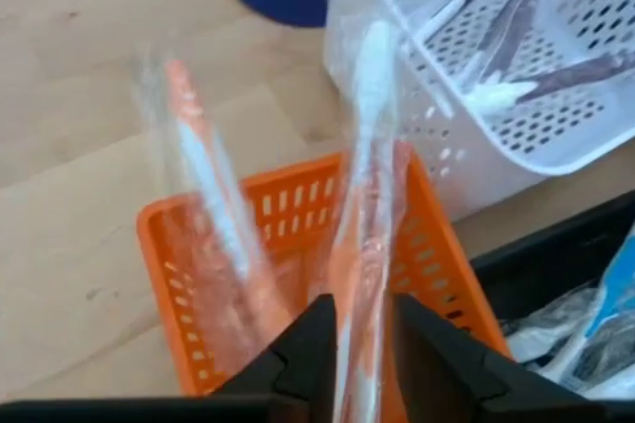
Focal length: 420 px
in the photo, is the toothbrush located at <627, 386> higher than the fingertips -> no
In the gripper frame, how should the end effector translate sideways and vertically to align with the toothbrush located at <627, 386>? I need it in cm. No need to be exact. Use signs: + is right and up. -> [12, -7]
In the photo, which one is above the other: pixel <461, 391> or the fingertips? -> the fingertips
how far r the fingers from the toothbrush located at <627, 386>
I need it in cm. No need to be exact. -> 15
